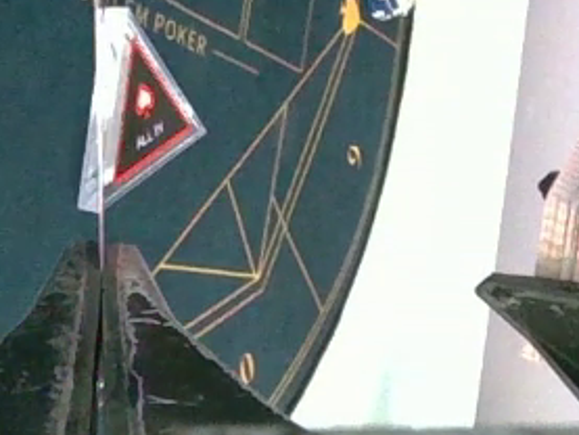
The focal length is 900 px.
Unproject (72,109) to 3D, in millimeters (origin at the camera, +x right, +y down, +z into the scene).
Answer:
(-75, -37, 300)

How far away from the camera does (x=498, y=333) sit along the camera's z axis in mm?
882

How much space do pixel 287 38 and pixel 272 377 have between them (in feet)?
0.56

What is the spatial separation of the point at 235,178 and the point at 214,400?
32.5cm

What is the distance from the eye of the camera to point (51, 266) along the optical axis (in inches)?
11.91

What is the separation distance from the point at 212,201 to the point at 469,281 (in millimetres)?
426

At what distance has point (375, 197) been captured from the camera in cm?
55.1

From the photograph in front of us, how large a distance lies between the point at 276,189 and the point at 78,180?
0.15 m

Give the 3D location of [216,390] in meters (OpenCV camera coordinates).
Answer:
(-0.007, 0.016, 0.087)

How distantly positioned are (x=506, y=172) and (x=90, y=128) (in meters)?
0.66

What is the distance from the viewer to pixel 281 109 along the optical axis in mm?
437

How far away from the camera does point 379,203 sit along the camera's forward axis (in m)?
0.57

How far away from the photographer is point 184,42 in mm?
357

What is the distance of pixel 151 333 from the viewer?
10.2cm

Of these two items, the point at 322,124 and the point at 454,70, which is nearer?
the point at 322,124

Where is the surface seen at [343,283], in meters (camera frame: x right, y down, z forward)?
(0.028, 0.037, 0.529)

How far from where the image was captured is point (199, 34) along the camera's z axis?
36.6cm

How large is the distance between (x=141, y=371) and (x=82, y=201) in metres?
0.23

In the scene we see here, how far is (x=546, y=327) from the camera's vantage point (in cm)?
36.2
